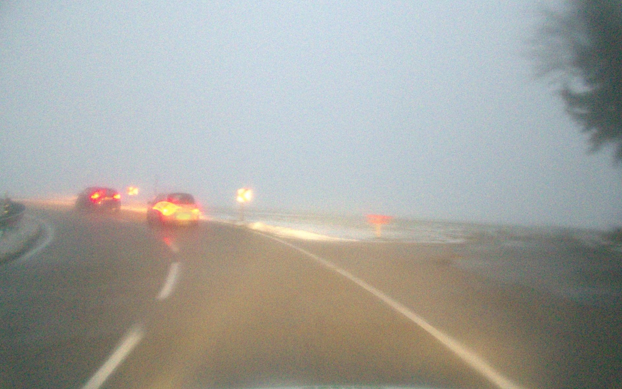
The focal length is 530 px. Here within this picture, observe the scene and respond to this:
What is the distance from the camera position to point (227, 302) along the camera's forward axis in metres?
7.79

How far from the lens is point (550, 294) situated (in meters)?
8.45

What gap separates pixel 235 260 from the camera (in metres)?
12.6

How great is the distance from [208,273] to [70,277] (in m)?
2.60

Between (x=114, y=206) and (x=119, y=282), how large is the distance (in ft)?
74.5

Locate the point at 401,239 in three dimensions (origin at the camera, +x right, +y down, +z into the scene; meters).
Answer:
(3.76, 1.80, 21.92)

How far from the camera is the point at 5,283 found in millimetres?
9458

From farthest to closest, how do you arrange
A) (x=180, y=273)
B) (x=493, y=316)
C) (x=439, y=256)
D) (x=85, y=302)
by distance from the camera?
(x=439, y=256), (x=180, y=273), (x=85, y=302), (x=493, y=316)

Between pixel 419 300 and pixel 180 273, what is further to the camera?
pixel 180 273

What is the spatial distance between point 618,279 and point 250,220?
1713 cm

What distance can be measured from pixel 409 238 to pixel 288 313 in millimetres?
16785

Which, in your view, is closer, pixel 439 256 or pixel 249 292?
pixel 249 292

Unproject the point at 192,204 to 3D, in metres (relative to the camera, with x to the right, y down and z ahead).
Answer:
(-4.81, 0.37, 21.46)

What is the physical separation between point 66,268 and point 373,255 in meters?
7.14

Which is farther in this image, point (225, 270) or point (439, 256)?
point (439, 256)

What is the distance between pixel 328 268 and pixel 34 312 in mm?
5668

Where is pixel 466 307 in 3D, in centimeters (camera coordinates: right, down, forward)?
(218, 151, 737)

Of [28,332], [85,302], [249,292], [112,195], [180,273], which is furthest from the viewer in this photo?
[112,195]

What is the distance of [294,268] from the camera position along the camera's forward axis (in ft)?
36.4

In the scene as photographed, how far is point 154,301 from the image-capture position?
795cm

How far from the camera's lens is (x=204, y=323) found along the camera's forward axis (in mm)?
6690

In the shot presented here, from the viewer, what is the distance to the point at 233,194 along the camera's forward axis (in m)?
25.0

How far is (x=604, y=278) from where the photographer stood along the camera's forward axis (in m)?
10.3
